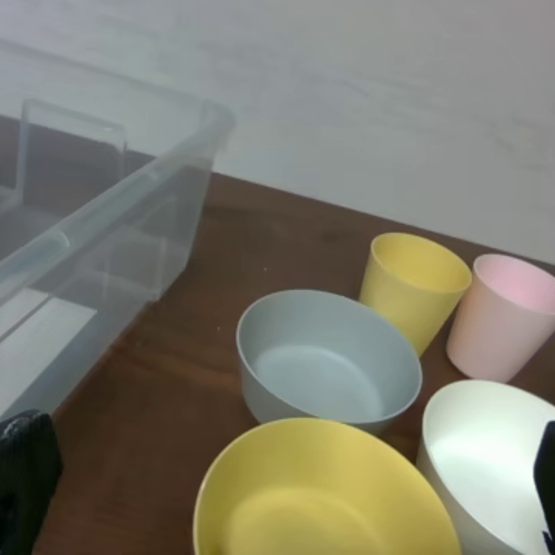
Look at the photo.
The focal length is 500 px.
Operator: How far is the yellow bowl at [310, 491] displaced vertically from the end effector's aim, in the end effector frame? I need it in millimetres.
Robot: down 147
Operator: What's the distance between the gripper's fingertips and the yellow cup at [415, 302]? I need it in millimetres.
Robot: 262
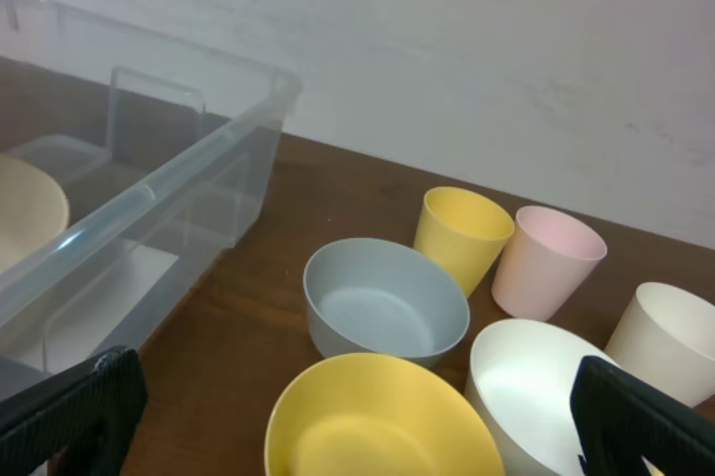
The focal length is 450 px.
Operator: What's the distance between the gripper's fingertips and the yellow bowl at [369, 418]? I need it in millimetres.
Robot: 194
